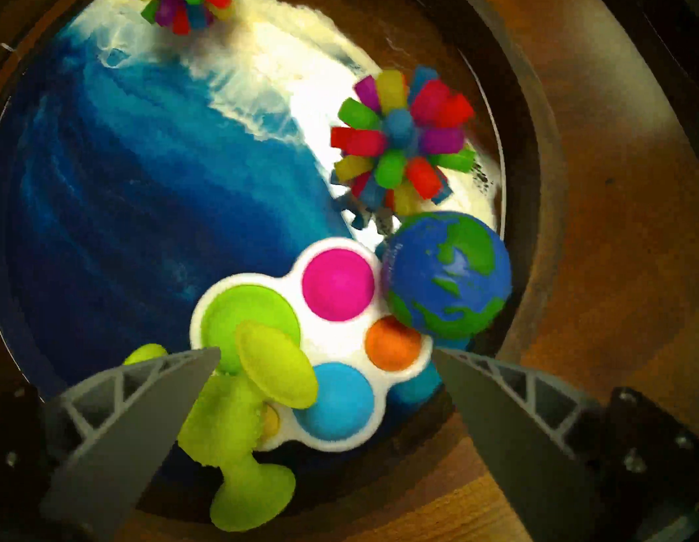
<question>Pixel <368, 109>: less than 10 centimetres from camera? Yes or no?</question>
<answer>No</answer>
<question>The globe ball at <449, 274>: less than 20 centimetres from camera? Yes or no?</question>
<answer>Yes</answer>
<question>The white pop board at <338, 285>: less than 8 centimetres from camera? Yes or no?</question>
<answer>No</answer>
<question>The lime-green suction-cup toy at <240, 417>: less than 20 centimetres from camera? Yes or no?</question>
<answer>Yes</answer>
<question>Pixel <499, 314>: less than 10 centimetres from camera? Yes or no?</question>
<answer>No</answer>
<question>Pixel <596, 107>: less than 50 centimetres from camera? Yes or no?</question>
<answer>Yes</answer>
